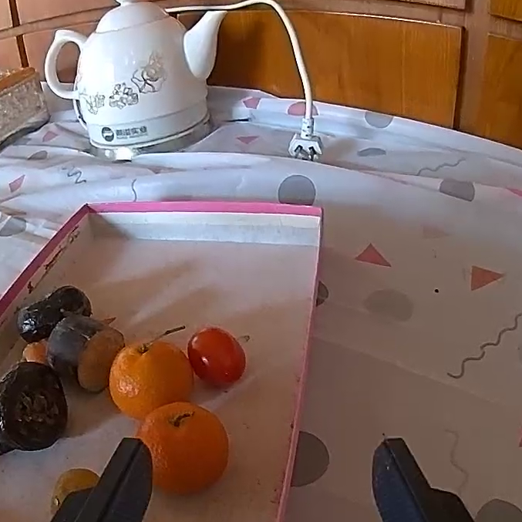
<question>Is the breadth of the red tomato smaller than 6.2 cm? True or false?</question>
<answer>true</answer>
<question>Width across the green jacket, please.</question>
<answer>not visible</answer>
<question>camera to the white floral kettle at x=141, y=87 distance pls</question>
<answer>about 44.2 cm</answer>
